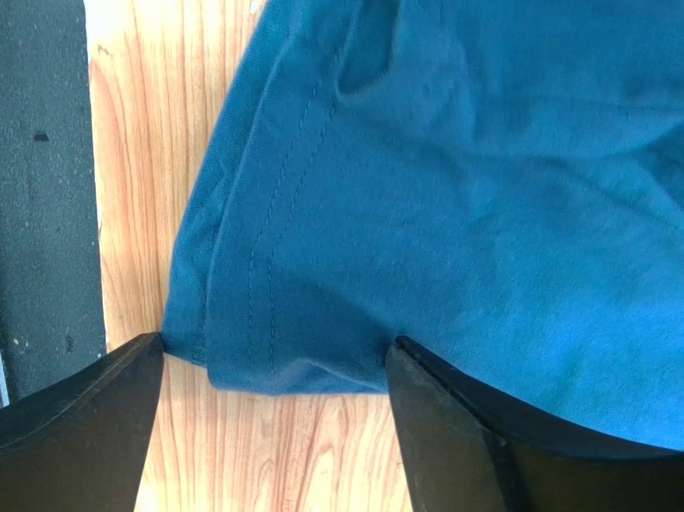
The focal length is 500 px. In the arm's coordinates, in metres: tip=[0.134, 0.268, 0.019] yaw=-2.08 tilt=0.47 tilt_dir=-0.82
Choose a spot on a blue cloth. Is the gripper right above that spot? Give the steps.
Blue cloth: pixel (488, 189)
Going straight down, the gripper lands at: (274, 336)
Offset right in the picture ≈ 0.058 m
Offset up in the picture ≈ 0.043 m
Picture right, in the arm's axes = (cos(yaw), sin(yaw)) = (cos(-2.08), sin(-2.08)) = (-0.487, -0.873)
Picture up, in the arm's axes = (-sin(yaw), cos(yaw)) = (0.873, -0.487)
Move = offset right × picture right + offset up × picture up = 0.058 × (-0.487, -0.873) + 0.043 × (0.873, -0.487) = (0.009, -0.072) m
Target = tip + move = (0.134, 0.268) + (0.009, -0.072) = (0.143, 0.196) m
Distance to move = √(0.009² + (-0.072)²) = 0.073 m
Lined up (within 0.02 m)? 0.073 ≥ 0.02, so no
